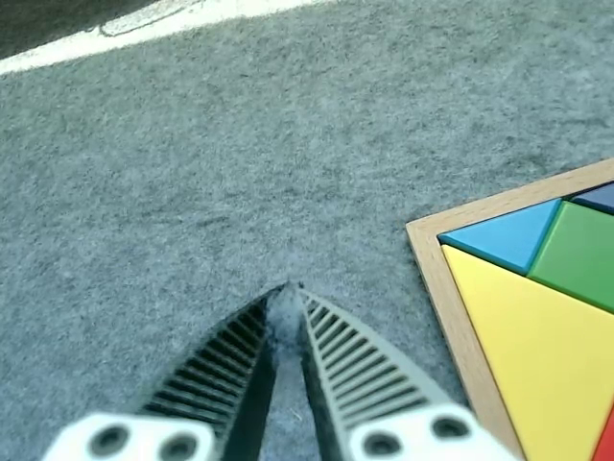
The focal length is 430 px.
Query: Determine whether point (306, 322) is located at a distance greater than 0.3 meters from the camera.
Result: no
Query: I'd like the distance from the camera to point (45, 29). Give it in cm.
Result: Its depth is about 36.5 centimeters.
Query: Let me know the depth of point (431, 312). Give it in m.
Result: The depth is 0.168 meters.
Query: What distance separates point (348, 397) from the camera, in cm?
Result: Depth: 8.6 centimeters.
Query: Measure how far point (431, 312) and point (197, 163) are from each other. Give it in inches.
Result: Roughly 5.8 inches in a straight line.
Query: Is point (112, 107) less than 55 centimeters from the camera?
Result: yes
